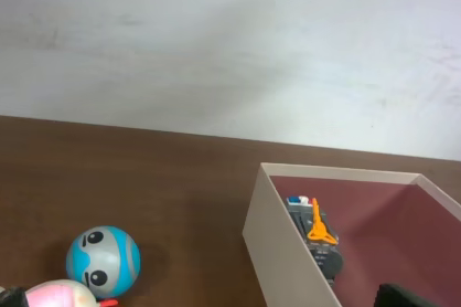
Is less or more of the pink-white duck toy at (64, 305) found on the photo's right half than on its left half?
less

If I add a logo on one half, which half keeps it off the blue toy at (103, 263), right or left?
right

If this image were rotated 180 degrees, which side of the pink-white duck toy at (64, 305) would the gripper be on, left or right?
left

